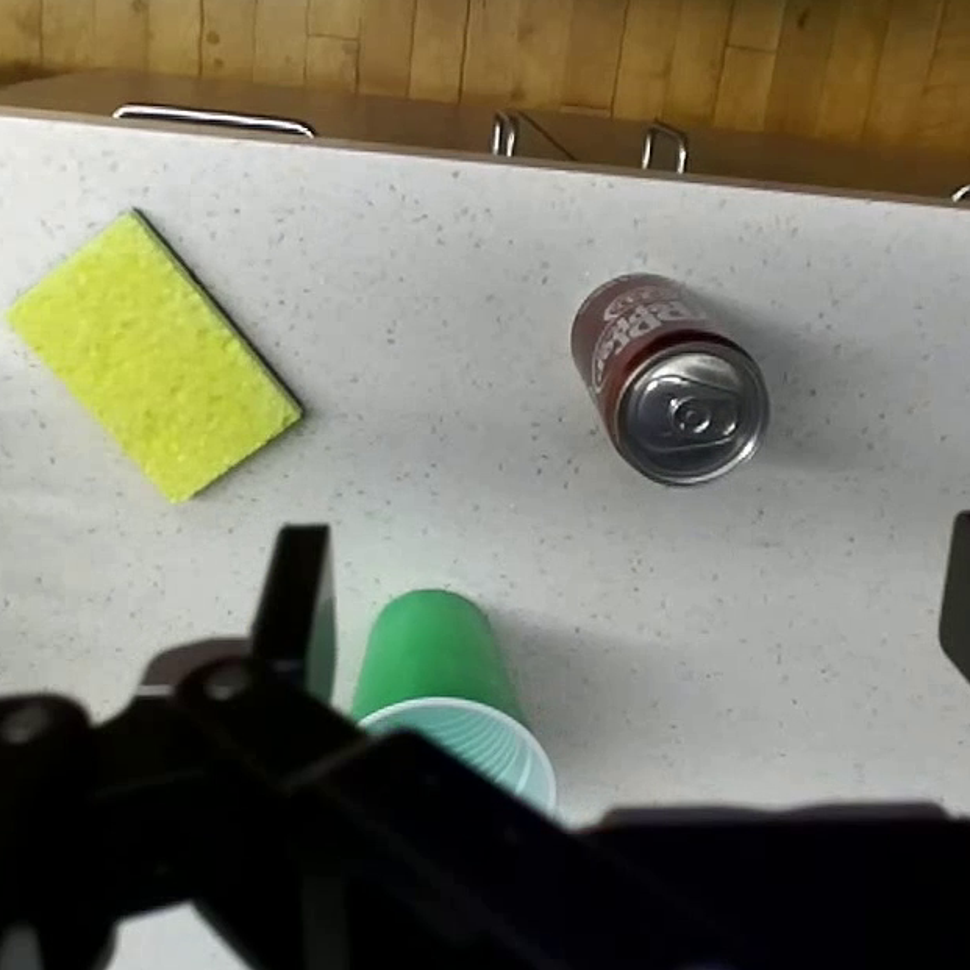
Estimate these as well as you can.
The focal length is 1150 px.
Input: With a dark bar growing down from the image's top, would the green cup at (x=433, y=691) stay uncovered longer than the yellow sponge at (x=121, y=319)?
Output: yes
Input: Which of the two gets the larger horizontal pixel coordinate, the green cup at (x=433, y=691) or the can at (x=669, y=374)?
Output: the can
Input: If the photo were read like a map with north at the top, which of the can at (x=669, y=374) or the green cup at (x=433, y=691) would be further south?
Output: the green cup
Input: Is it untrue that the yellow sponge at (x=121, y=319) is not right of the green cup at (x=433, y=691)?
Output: no
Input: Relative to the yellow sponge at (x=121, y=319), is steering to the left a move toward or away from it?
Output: toward
